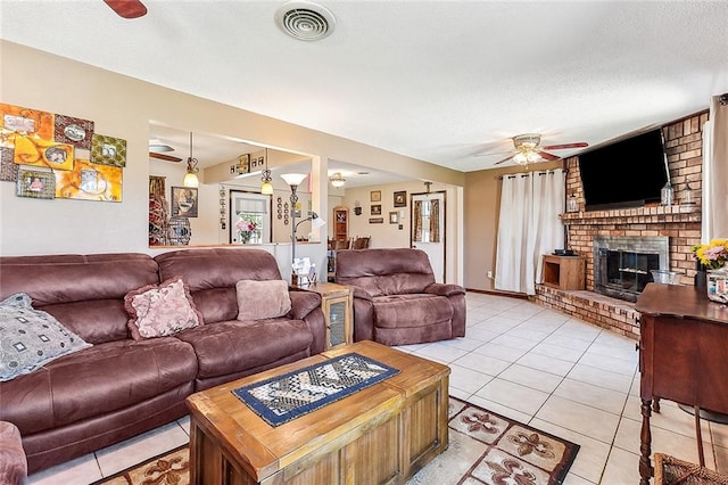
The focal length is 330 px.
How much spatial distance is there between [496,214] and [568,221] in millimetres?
1244

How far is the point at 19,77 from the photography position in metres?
2.14

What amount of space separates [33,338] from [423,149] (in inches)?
175

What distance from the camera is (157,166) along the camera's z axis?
589cm

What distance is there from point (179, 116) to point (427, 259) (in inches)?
127

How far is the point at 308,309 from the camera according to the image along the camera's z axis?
2713 millimetres

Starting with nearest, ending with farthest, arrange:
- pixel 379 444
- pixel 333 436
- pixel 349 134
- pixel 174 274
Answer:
pixel 333 436, pixel 379 444, pixel 174 274, pixel 349 134

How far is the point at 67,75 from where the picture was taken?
7.59 feet

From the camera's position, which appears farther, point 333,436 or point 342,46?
point 342,46

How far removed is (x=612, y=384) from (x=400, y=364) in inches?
78.4

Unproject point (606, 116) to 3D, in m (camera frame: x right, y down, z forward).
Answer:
(2.50, -1.29, 3.37)

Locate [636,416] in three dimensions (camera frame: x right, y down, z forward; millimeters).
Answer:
(1764, 1123, 2123)

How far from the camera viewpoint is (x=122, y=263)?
236cm

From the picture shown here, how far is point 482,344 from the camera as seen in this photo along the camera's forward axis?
137 inches

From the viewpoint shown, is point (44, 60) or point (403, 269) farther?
point (403, 269)

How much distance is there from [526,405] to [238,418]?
1919 mm

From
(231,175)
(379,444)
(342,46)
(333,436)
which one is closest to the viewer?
(333,436)

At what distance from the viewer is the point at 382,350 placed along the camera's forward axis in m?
1.99

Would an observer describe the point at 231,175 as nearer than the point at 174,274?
No

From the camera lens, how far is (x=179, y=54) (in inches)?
89.4

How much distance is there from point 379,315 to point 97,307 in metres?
2.32

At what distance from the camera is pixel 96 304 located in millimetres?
2160

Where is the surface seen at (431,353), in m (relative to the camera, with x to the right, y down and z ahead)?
(0.67, 1.10, 3.24)
